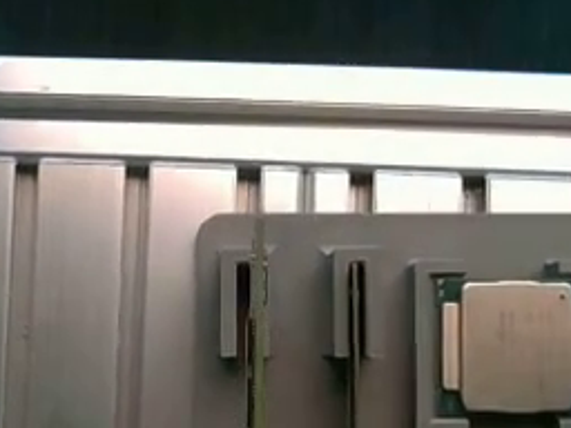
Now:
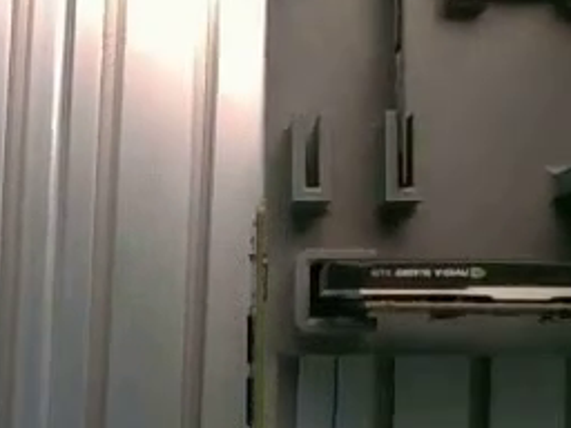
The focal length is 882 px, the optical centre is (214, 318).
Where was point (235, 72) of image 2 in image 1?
out of view
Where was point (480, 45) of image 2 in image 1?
out of view
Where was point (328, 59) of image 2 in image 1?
out of view
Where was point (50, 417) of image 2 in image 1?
out of view
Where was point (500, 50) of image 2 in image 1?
out of view
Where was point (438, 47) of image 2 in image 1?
out of view
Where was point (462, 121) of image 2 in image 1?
out of view
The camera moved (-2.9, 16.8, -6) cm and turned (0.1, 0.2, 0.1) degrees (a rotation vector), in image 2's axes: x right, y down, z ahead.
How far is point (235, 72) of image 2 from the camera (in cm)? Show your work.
Same point in image 1: out of view, so can't triangulate
Depth ≈ 37.0 cm
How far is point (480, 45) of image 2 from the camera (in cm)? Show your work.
Same point in image 1: out of view, so can't triangulate
Depth ≈ 36.0 cm
